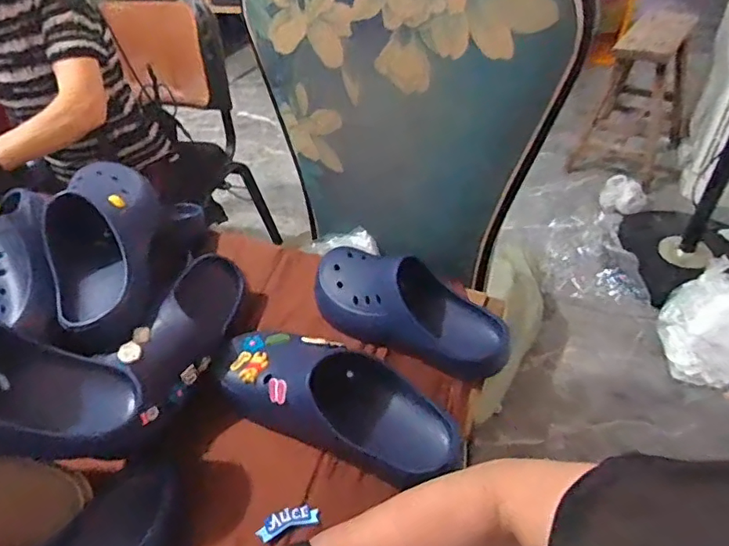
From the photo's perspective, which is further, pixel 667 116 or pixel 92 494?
pixel 667 116

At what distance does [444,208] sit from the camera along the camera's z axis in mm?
806

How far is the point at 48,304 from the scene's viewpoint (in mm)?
565

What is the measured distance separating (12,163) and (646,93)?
5.559 feet

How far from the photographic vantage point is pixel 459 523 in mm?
404

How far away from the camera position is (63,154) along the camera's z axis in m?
1.132

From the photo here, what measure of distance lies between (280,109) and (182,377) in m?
0.410

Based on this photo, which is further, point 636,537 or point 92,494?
point 92,494

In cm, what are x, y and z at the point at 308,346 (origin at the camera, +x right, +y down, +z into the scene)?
(-6.6, 8.8, 62.2)

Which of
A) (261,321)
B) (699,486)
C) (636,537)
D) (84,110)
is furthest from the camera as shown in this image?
(84,110)

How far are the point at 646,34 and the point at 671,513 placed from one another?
1.558 meters

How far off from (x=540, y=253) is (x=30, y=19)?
1.282 m

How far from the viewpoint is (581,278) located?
1436 millimetres

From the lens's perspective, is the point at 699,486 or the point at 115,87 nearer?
the point at 699,486

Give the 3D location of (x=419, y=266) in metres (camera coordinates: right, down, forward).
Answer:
(0.068, -0.008, 0.670)

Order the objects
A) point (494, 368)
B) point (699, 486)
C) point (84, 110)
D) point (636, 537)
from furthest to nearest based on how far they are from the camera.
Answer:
point (84, 110)
point (494, 368)
point (636, 537)
point (699, 486)

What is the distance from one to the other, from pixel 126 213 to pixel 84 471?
297 mm

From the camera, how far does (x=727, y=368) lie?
3.829 ft

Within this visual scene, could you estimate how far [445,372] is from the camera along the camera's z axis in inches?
25.43

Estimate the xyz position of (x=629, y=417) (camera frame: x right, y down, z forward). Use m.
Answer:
(0.592, 0.324, 1.218)

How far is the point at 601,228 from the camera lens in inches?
58.24

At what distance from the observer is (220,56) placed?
1307 millimetres

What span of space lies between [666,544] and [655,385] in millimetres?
1085
